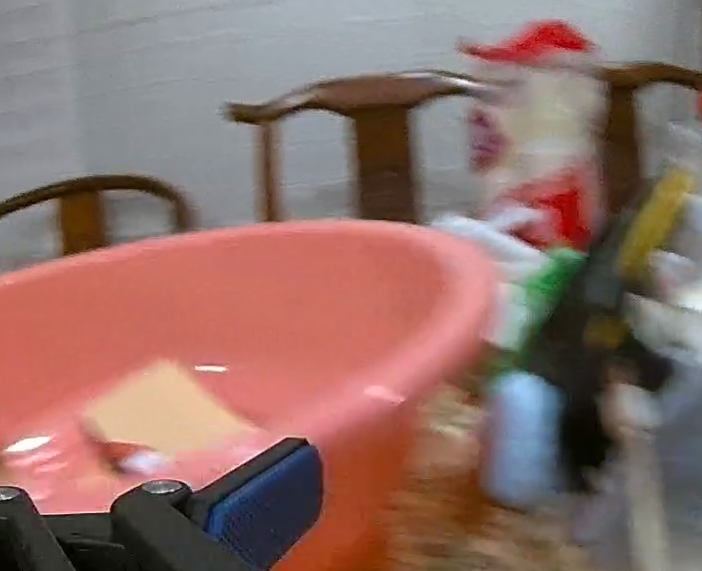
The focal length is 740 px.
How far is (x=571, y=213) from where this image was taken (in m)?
0.618

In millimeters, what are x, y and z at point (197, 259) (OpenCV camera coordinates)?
(-97, -15, 463)

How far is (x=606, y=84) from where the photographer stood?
1280 mm

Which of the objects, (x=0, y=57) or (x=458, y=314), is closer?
(x=458, y=314)

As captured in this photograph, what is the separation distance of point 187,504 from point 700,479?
20.5cm

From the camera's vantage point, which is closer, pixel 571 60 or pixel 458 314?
pixel 458 314

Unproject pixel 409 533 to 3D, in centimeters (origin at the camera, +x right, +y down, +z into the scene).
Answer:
(2.1, 10.4, 30.2)

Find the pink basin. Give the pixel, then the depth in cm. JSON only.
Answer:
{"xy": [128, 347], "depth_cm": 45.3}

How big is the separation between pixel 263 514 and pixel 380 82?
1.073m

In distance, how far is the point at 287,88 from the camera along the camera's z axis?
4.895 feet

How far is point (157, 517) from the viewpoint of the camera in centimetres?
9.5

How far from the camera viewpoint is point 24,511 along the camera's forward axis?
95mm

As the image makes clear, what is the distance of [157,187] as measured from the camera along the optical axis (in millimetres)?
1436

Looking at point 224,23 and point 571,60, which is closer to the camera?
point 571,60

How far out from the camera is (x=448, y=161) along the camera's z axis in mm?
1517

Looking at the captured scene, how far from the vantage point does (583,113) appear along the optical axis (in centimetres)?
61.2

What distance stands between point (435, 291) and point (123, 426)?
16.8cm

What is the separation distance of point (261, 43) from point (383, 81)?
451 millimetres
